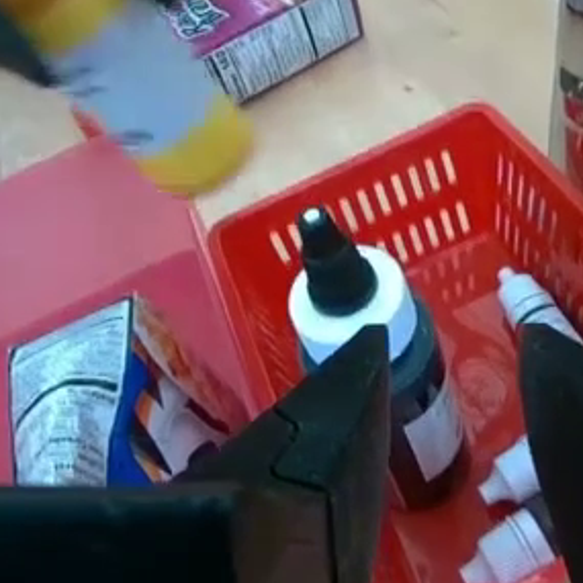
<question>Identify the one closer to the camera: the small red basket seen at x=455, y=199 or the white label seen at x=131, y=76.</question>
<answer>The white label</answer>
<question>Estimate the distance between the camera and the small dark bottle seen at x=350, y=293. Answer in inches.</question>
<answer>5.2 inches</answer>
<question>What would you say the width of the white label seen at x=131, y=76 is? Answer in inches.</question>
<answer>1.1 inches</answer>
